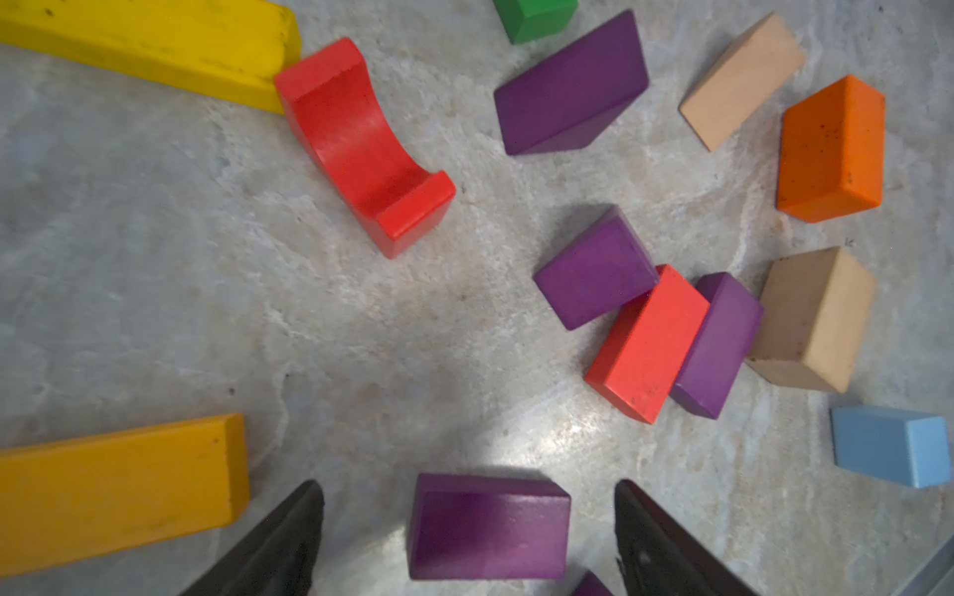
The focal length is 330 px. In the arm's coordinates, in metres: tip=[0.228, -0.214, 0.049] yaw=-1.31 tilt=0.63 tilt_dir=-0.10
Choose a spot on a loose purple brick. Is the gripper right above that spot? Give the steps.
Loose purple brick: pixel (491, 526)
Spot straight below the gripper: (447, 450)
Error right in the image ≈ 0.014 m
Error up in the image ≈ -0.021 m
Image right, in the arm's axes = (cos(yaw), sin(yaw)) = (cos(-1.31), sin(-1.31)) = (0.258, -0.966)
Image up, in the arm's axes = (-sin(yaw), cos(yaw)) = (0.966, 0.258)
Move = error right · image right + error up · image up = 0.014 · (0.258, -0.966) + (-0.021) · (0.966, 0.258) = (-0.017, -0.019) m
Target = tip + move = (0.228, -0.214) + (-0.017, -0.019) = (0.211, -0.233) m
Length of the move = √((-0.017)² + (-0.019)²) = 0.025 m
Lined up (within 0.02 m)? 0.025 ≥ 0.02, so no
